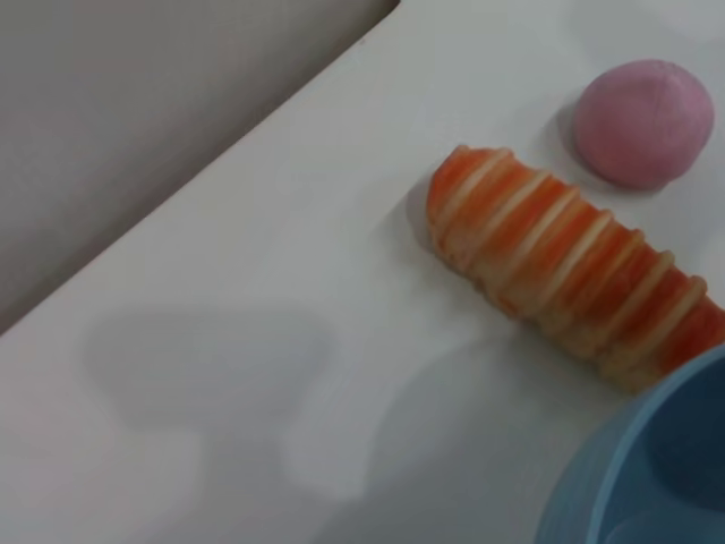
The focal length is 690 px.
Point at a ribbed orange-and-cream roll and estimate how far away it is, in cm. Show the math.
Location: (572, 285)
Opposite edges: (534, 325), (608, 213)
Size in pixels = sqrt((608 - 534)**2 + (325 - 213)**2) = 134 px
Real size ~ 5.8 cm
Distance = focal length * real size / size in pixels = 690 * 5.8 / 134 = 29.9 cm
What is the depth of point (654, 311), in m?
0.281
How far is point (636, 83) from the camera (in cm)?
32.7
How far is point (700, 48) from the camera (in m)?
0.394
